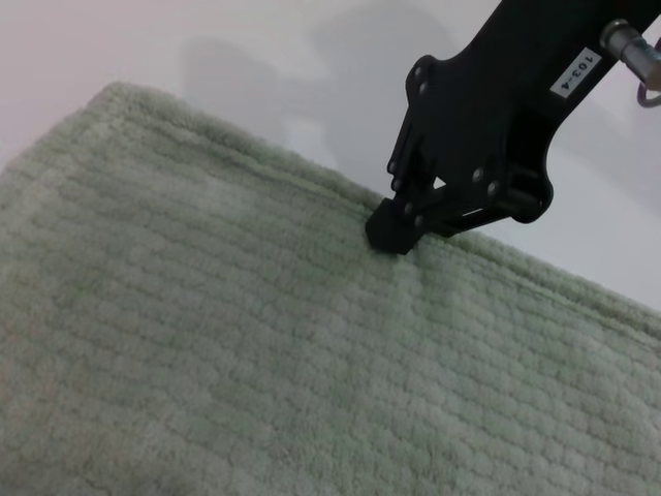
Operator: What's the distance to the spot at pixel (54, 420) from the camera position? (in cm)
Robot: around 21.7 centimeters
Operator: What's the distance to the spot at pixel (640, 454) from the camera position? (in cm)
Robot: around 25.5 centimeters
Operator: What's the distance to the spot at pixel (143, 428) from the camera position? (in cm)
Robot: around 22.0 centimeters
